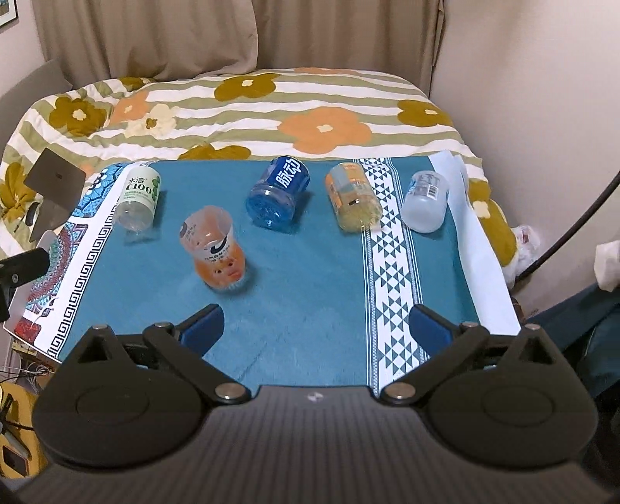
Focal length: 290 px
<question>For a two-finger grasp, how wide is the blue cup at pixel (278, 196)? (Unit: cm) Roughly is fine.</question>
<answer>6 centimeters</answer>
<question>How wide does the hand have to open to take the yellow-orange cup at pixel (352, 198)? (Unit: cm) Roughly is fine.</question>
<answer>5 centimeters</answer>
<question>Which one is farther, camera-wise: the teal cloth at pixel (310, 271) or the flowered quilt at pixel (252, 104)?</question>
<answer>the flowered quilt</answer>
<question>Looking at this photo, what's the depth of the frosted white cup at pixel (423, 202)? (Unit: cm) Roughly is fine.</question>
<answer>35 centimeters</answer>
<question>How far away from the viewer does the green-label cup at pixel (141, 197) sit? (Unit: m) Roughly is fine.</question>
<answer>0.35 meters</answer>
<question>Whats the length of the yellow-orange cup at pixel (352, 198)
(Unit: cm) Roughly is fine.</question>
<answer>10 centimeters</answer>
